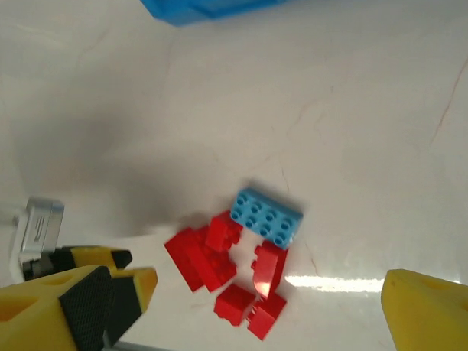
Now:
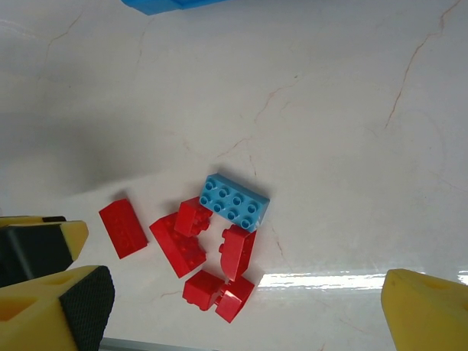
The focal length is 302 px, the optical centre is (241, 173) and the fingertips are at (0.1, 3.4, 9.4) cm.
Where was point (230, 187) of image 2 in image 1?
[263, 202]
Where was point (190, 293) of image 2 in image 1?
[221, 308]
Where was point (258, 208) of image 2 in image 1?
[292, 224]
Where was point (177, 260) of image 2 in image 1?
[208, 274]
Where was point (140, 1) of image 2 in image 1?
[169, 15]
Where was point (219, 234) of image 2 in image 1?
[250, 249]
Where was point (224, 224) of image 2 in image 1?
[256, 239]
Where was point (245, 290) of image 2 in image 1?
[277, 307]
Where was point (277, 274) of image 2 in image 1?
[309, 290]
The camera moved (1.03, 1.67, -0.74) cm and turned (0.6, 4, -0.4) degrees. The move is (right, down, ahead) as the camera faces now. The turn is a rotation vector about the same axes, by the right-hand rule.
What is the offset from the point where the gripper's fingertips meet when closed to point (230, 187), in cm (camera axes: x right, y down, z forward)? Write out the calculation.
Same point in image 1: (263, 202)
Lens distortion: small
With the camera's turn undone = (263, 202) rotated by (-0.6, -4, 0.4) degrees = (242, 205)
Disparity in y = 205 - 187 = 18 px
Pixels from centre = 205 - 173 = 32 px
Depth = (focal length × move down - pixels from centre × move ahead) / disparity = (302 × 1.67 - 32 × (-0.74)) / 18 = (504.34 - (-23.68)) / 18 = 528.02 / 18 = 29.3 cm
Right of the camera = (x - centre x) × depth / focal length = (230 - 241) × 29.3 / 302 = -1.1 cm
Down from the camera = (y - centre y) × depth / focal length = (187 - 173) × 29.3 / 302 = 1.4 cm
Offset = (right, down, depth) - fingertips = (-1.1, 1.4, 29.3) - (0.1, 3.4, 9.4) = (-1.2, -2.0, 19.9) cm
Between the fingers? no
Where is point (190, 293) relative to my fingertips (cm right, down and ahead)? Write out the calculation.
Same point in image 1: (221, 308)
Lens distortion: small
With the camera's turn undone = (221, 308) rotated by (-0.6, -4, 0.4) degrees = (199, 313)
Disparity in y = 313 - 293 = 20 px
Pixels from centre = 313 - 173 = 140 px
Depth = (focal length × move down - pixels from centre × move ahead) / disparity = (302 × 1.67 - 140 × (-0.74)) / 20 = (504.34 - (-103.6)) / 20 = 607.94 / 20 = 30.4 cm
Right of the camera = (x - centre x) × depth / focal length = (190 - 241) × 30.4 / 302 = -5.1 cm
Down from the camera = (y - centre y) × depth / focal length = (293 - 173) × 30.4 / 302 = 12.1 cm
Offset = (right, down, depth) - fingertips = (-5.1, 12.1, 30.4) - (0.1, 3.4, 9.4) = (-5.2, 8.7, 21.0) cm
Between the fingers? no
